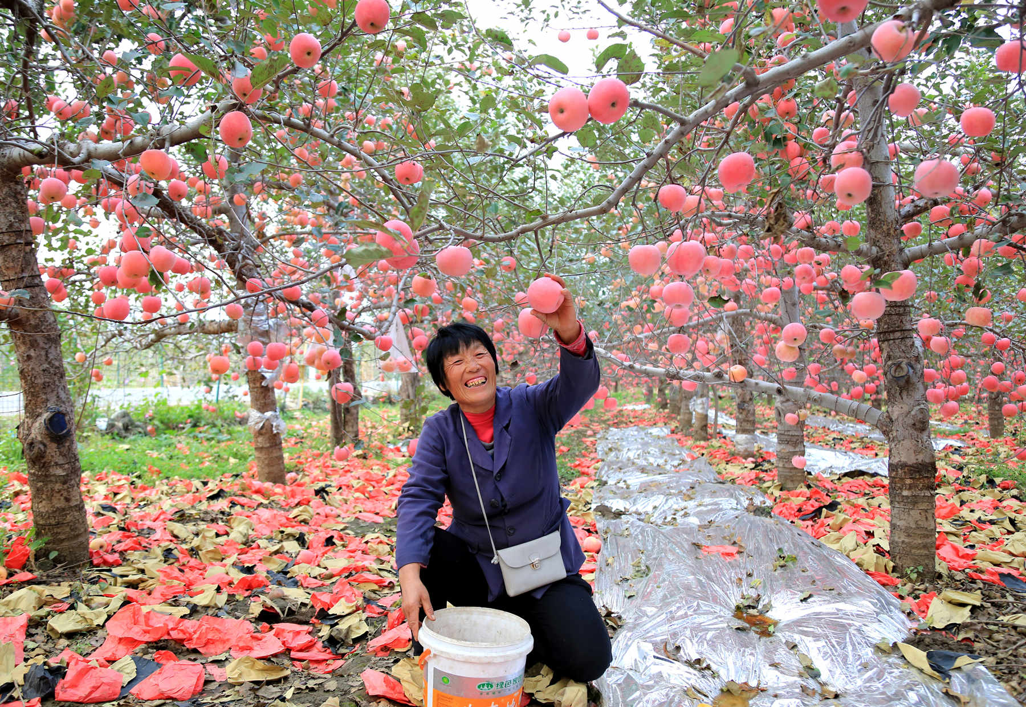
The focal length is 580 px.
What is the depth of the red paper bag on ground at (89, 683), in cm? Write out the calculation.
Endpoints: (56, 685), (120, 691)
True size ≈ 19.8 cm
Size in pixels = √((120 − 56)² + (691 − 685)²) = 64 px
Depth = focal length × true size ÷ size in pixels = 580 × 19.8 ÷ 64 = 179.4 cm
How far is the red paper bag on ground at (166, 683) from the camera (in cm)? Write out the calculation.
Endpoints: (131, 689), (202, 688)
True size ≈ 22.8 cm
Size in pixels = √((202 − 131)² + (689 − 688)²) = 71 px
Depth = focal length × true size ÷ size in pixels = 580 × 22.8 ÷ 71 = 186.3 cm
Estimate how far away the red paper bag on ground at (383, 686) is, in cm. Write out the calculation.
Endpoints: (361, 673), (411, 703)
True size ≈ 19.2 cm
Size in pixels = √((411 − 361)² + (703 − 673)²) = 58 px
Depth = focal length × true size ÷ size in pixels = 580 × 19.2 ÷ 58 = 192.0 cm
